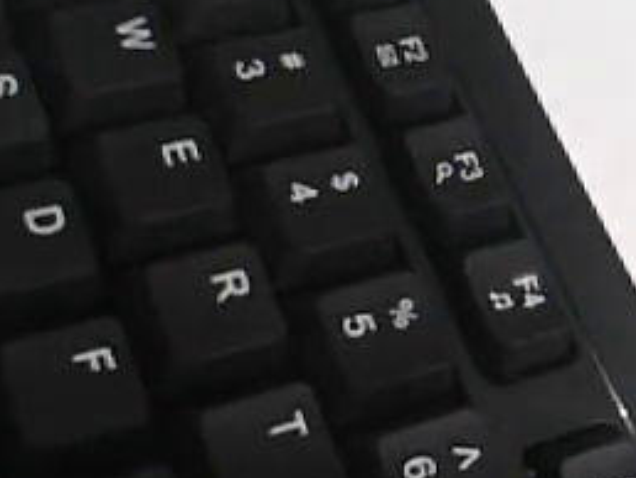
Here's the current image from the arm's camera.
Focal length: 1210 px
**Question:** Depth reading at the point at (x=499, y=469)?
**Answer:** 0.144m.

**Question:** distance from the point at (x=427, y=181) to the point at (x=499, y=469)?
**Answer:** 0.039m.

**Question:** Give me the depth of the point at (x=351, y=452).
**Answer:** 0.142m.

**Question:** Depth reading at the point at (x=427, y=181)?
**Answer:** 0.159m.

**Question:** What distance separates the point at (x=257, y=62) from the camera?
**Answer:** 0.162m.

